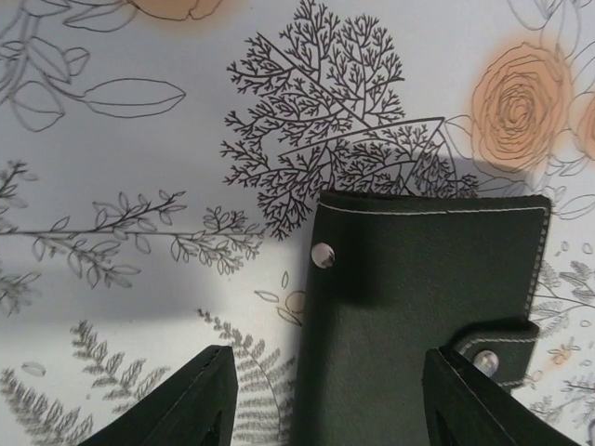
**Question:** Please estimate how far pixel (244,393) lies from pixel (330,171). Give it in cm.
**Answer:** ~7.2 centimetres

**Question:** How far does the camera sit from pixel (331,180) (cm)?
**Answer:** I'd say 11.0 centimetres.

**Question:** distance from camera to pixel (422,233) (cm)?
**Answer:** Roughly 10.6 centimetres from the viewpoint.

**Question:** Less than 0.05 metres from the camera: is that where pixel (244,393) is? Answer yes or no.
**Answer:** no

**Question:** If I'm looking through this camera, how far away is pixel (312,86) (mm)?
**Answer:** The depth is 101 millimetres.

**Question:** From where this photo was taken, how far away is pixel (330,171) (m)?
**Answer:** Around 0.109 metres.

